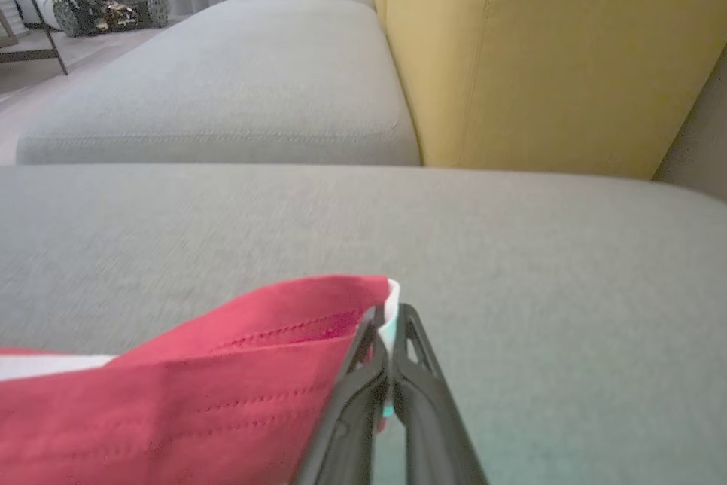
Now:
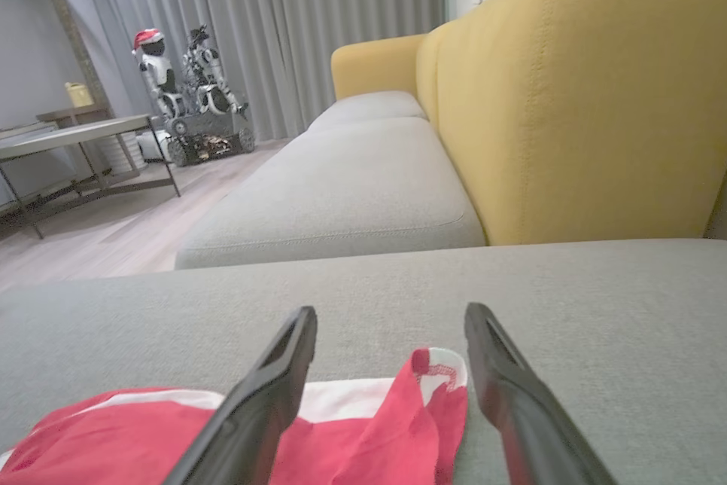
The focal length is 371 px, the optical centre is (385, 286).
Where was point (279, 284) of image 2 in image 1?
[117, 195]
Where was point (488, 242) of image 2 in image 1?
[421, 161]
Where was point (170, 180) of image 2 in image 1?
[53, 52]
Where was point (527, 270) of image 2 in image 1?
[458, 203]
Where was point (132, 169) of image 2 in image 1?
[7, 35]
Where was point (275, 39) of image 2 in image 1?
out of view
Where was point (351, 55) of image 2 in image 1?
out of view
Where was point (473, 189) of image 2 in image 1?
[413, 96]
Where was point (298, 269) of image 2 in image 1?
[153, 176]
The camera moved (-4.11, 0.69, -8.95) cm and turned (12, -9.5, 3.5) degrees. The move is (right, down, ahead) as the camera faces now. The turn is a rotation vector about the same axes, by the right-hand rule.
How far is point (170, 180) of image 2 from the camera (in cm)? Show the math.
In image 1: (53, 52)
Lens distortion: too large to triangulate
Estimated depth ≈ 221.6 cm
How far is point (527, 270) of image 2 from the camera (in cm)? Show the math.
In image 1: (458, 203)
Lens distortion: small
Corrected for the turn = (458, 203) rotated by (-12, 9.5, -3.5) degrees = (519, 274)
Disparity in x = 519 − 527 = -8 px, too small to triangulate
Estimated depth ≈ 37.6 cm
